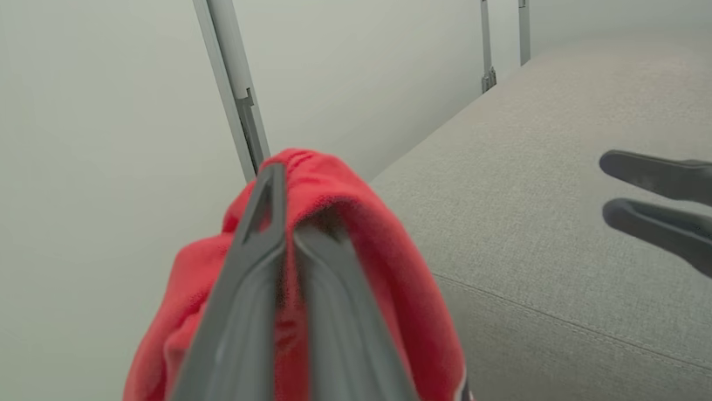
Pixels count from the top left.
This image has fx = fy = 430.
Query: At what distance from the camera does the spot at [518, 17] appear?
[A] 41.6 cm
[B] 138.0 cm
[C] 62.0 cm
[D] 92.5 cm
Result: [B]
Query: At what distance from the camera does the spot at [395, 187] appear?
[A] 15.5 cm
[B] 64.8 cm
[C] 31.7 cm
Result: [B]
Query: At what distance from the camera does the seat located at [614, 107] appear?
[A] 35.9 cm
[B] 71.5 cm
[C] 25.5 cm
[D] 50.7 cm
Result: [B]
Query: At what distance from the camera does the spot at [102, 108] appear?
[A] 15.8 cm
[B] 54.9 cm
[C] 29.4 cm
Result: [B]
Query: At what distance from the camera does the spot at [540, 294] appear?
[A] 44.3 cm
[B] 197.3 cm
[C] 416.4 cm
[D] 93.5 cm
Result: [A]
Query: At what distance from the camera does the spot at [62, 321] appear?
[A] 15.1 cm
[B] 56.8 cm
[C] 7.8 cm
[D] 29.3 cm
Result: [B]
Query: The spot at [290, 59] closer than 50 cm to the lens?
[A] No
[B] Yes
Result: [A]
